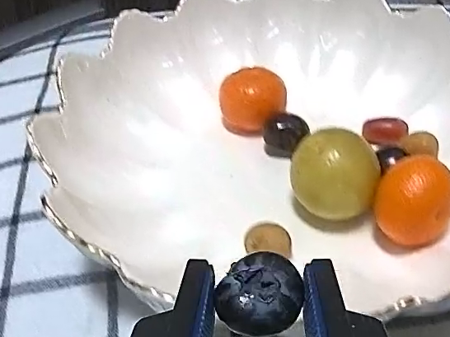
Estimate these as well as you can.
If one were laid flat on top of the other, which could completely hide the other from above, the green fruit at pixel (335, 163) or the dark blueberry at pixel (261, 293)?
the green fruit
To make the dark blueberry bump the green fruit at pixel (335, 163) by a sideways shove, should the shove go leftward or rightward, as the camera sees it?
rightward
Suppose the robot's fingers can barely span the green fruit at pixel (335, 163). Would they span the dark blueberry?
yes
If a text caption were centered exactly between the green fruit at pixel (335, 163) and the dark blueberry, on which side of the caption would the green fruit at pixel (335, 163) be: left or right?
right
